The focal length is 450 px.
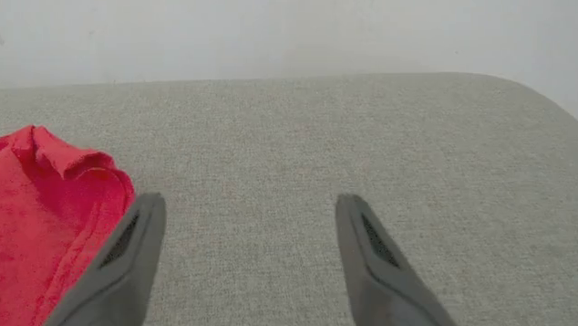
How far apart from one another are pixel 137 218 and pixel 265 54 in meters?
0.47

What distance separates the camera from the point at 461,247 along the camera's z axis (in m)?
0.26

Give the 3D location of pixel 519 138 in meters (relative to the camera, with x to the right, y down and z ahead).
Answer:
(0.179, -0.019, 0.363)

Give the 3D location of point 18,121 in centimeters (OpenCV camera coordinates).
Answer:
(-20.8, -3.2, 33.3)

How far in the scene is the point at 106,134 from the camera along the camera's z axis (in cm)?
32.5

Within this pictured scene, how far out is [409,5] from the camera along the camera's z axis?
0.53 meters

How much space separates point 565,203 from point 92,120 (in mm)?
338

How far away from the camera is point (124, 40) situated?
517mm

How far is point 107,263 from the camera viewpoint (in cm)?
8.6

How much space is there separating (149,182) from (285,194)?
0.09 m

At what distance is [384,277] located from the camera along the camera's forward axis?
0.287 feet

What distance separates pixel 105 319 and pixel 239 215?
188 millimetres

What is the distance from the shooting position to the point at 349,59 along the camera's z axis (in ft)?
1.83

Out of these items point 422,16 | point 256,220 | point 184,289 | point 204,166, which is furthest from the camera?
point 422,16

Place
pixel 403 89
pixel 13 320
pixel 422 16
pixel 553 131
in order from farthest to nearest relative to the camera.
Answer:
1. pixel 422 16
2. pixel 403 89
3. pixel 553 131
4. pixel 13 320

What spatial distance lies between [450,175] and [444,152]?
28mm

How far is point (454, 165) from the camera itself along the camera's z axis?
0.33 m

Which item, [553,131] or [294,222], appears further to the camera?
[553,131]

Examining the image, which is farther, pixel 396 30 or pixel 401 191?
pixel 396 30

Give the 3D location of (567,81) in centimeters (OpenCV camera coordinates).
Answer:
(36.2, -10.5, 61.2)

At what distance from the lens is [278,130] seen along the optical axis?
349 mm

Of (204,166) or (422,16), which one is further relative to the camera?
(422,16)

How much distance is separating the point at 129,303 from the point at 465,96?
0.40 metres
